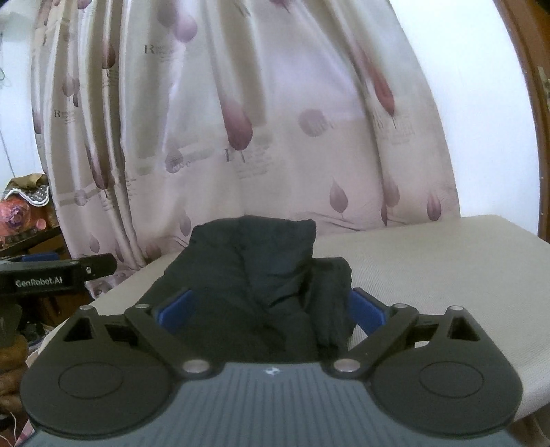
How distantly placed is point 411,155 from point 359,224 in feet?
0.891

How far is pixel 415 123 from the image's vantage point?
61.2cm

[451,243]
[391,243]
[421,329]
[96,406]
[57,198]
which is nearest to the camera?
[96,406]

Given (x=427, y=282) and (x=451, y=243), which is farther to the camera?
(x=451, y=243)

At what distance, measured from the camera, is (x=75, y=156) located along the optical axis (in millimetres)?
890

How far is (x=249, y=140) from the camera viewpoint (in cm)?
69.7

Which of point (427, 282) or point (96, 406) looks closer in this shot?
point (96, 406)

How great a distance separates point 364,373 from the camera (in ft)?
0.175

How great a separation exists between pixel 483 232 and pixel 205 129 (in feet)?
2.954

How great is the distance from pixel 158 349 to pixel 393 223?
794 millimetres

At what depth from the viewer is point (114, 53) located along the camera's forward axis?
0.671m

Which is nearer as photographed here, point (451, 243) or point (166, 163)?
point (451, 243)

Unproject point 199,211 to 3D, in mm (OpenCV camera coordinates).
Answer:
(-243, -77, 881)

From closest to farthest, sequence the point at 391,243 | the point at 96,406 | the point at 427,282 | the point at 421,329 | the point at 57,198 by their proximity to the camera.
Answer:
the point at 96,406 → the point at 421,329 → the point at 427,282 → the point at 391,243 → the point at 57,198

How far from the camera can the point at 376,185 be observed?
2.375 ft

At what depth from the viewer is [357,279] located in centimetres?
47.4

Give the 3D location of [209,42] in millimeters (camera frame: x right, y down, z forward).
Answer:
(-186, -595, 622)

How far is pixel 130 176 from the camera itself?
0.787 meters

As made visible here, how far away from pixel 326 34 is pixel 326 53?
67mm

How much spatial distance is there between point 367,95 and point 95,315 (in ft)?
2.407

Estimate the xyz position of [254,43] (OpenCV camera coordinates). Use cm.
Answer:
(-4.4, -57.3, 61.7)

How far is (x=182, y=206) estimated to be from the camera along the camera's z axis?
88.4 cm

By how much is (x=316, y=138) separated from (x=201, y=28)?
1.792 feet
